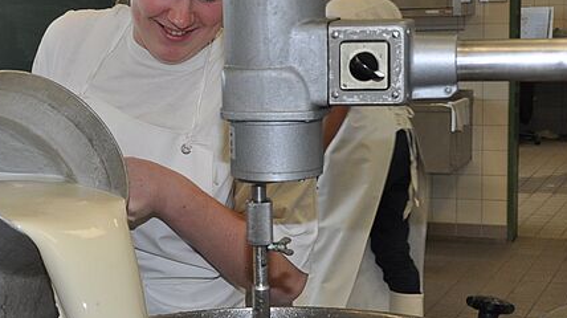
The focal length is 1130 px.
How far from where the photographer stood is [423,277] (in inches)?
224

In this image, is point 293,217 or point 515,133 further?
point 515,133

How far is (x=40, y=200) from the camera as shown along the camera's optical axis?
135 cm

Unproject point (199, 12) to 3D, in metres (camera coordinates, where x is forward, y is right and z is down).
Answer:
(1.79, -0.13, -0.23)

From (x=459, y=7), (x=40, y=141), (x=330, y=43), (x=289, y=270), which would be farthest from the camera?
(x=459, y=7)

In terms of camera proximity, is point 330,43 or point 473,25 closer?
point 330,43

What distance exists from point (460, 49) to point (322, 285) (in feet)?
10.3

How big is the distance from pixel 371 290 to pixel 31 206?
333 cm

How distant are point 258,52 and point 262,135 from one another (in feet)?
0.24

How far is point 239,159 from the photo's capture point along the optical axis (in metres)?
1.04

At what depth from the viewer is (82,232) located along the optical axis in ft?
4.18

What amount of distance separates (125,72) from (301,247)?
42 cm

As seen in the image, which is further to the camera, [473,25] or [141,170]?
[473,25]

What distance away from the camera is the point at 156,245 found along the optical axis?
71.4 inches

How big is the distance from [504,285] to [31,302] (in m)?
4.52

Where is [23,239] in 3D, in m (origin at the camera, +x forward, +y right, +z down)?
(1.21, -0.28, 0.09)

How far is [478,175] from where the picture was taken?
6551 millimetres

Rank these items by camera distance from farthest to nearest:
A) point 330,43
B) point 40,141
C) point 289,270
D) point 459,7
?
point 459,7 > point 289,270 > point 40,141 > point 330,43

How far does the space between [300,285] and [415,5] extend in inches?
182

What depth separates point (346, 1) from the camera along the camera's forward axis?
13.5 feet

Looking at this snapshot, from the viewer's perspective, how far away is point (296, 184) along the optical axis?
1.84 metres

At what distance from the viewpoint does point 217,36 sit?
1.88 m

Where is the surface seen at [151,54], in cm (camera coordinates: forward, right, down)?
(189, -22, -17)
